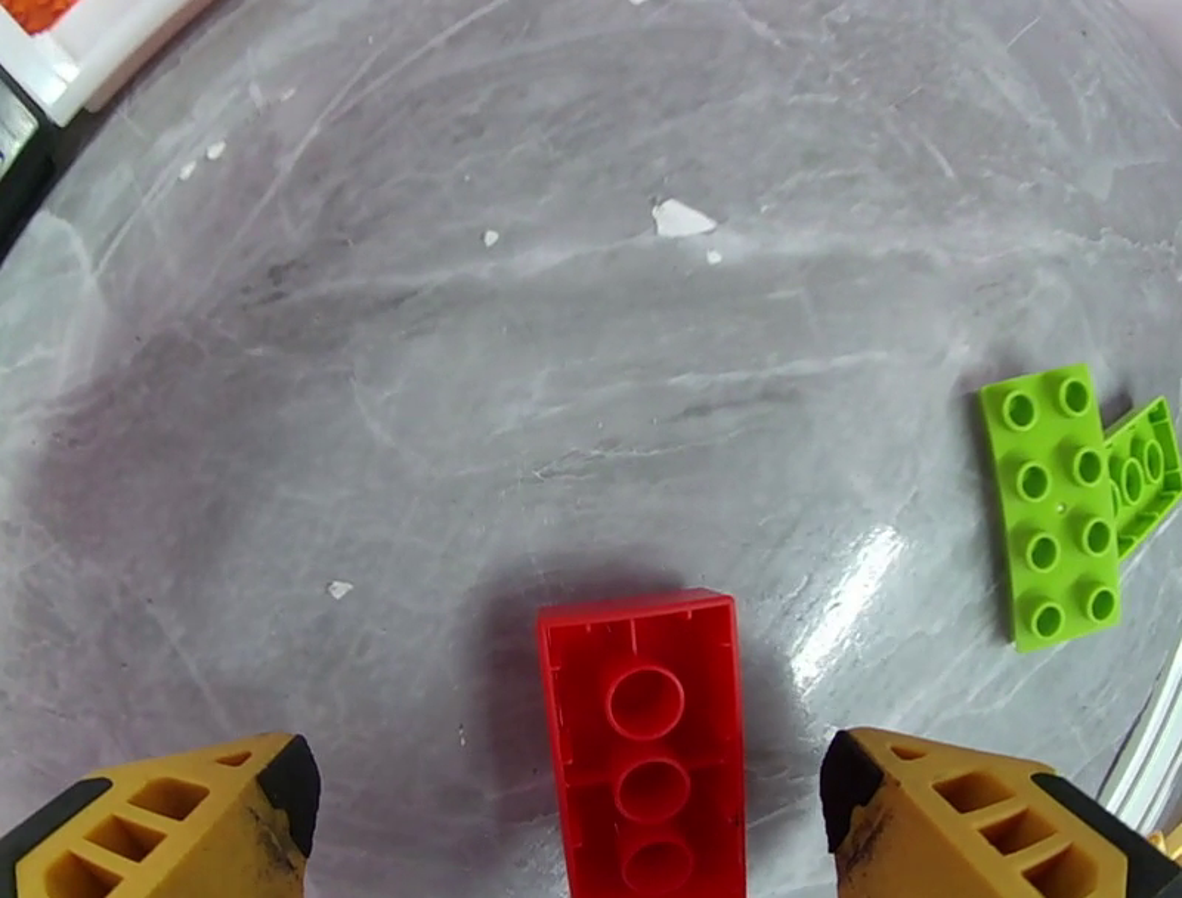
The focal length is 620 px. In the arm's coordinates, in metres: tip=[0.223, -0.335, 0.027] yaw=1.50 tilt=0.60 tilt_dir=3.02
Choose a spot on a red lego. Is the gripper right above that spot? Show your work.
Red lego: at (637, 671)
Spot straight below the gripper: (586, 763)
Error right in the picture: about 0.008 m
Error up in the picture: about 0.018 m
Picture right, in the arm's axes = (cos(yaw), sin(yaw)) = (cos(1.50), sin(1.50)) = (0.071, 0.997)
Picture up, in the arm's axes = (-sin(yaw), cos(yaw)) = (-0.997, 0.071)
Move = error right * picture right + error up * picture up = 0.008 * (0.071, 0.997) + 0.018 * (-0.997, 0.071) = (-0.017, 0.009) m
Goal = tip + move = (0.223, -0.335) + (-0.017, 0.009) = (0.206, -0.326) m
Length of the move = sqrt((-0.017)^2 + 0.009^2) = 0.019 m
Lined up (within 0.02 m)? 0.019 < 0.02, so yes
